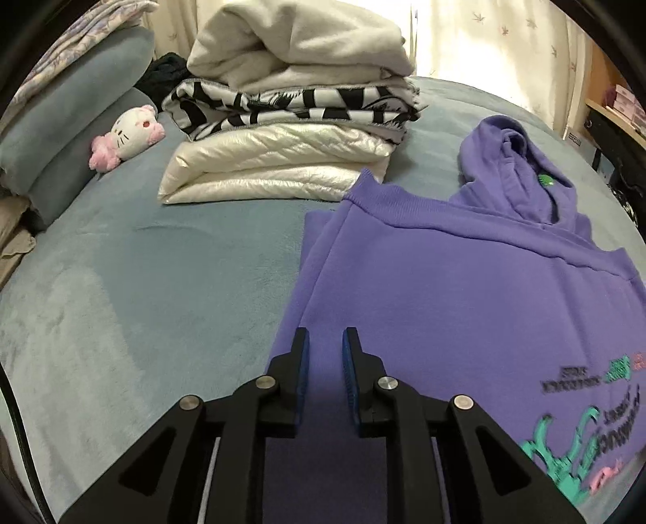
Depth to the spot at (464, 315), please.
13.9 cm
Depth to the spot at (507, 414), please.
9.4 cm
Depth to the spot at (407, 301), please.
15.0 cm
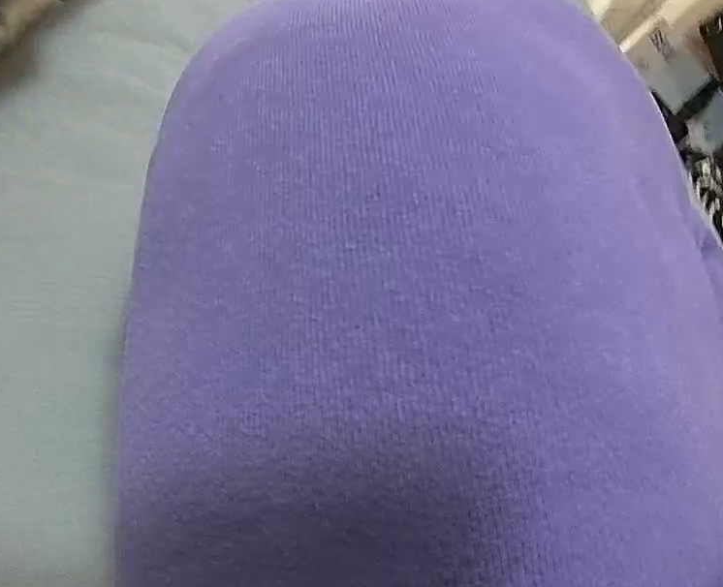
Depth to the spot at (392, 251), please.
10.5 cm
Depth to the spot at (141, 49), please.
37.0 cm
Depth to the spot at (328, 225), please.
10.9 cm
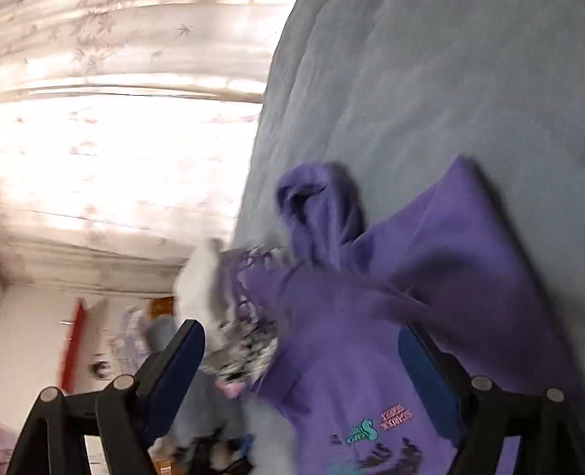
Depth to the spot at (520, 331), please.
13.6 cm
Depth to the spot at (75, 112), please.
100.3 cm
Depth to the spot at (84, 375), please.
138.4 cm
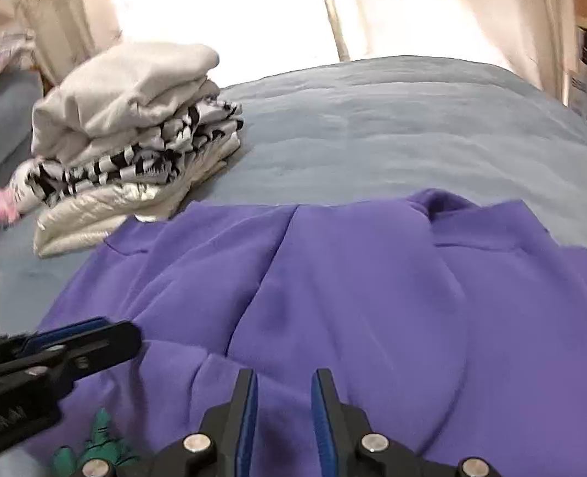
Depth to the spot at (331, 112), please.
63.2 cm
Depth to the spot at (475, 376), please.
16.7 cm
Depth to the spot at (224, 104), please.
49.3 cm
